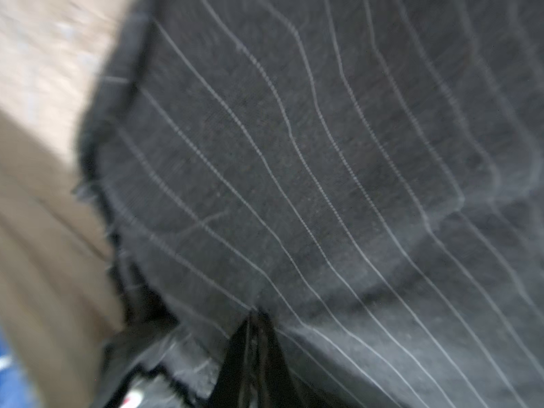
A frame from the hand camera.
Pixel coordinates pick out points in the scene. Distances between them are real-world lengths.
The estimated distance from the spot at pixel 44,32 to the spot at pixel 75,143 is 3.3 centimeters.
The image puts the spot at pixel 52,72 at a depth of 6.9 centimeters.
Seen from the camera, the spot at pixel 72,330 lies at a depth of 6.6 centimeters.
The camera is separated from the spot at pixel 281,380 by 6.3 centimeters.
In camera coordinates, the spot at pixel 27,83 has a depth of 6.9 centimeters.
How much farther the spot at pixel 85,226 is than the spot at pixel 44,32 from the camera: 2.0 centimeters.
